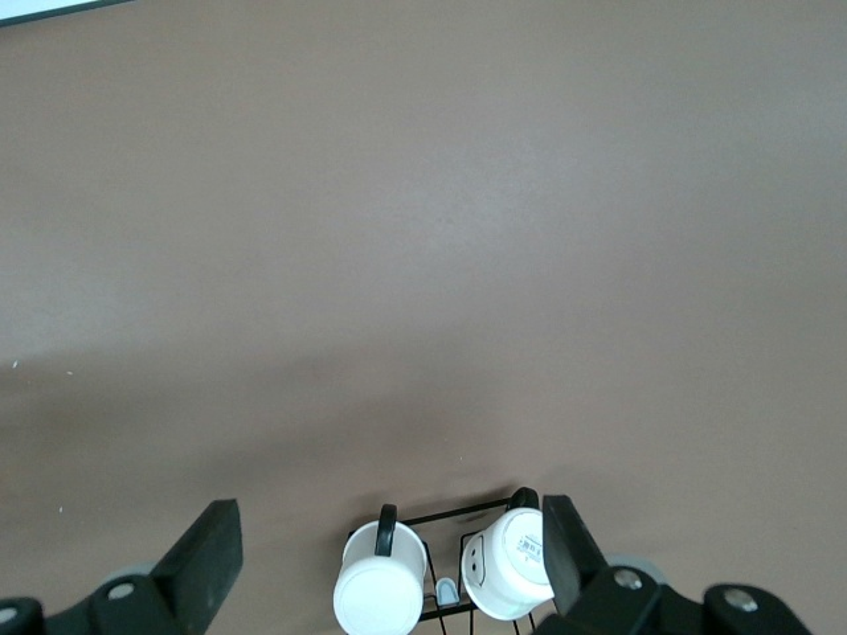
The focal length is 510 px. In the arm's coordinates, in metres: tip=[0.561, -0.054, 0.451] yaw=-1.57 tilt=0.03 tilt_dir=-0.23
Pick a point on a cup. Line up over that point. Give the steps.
Cup: at (377, 598)
Going straight down, the gripper lands at: (411, 338)
Gap right in the image ≈ -0.034 m
Gap up in the image ≈ -0.235 m
Image right, in the arm's axes = (cos(yaw), sin(yaw)) = (cos(-1.57), sin(-1.57)) = (0.001, -1.000)
Image up, in the arm's axes = (-sin(yaw), cos(yaw)) = (1.000, 0.001)
Move = gap right * image right + gap up * image up = -0.034 * (0.001, -1.000) + (-0.235) * (1.000, 0.001) = (-0.235, 0.034) m
Target = tip + move = (0.561, -0.054) + (-0.235, 0.034) = (0.326, -0.020) m
Length of the move = sqrt((-0.235)^2 + 0.034^2) = 0.237 m
Already lined up (within 0.02 m)? 0.237 >= 0.02, so no
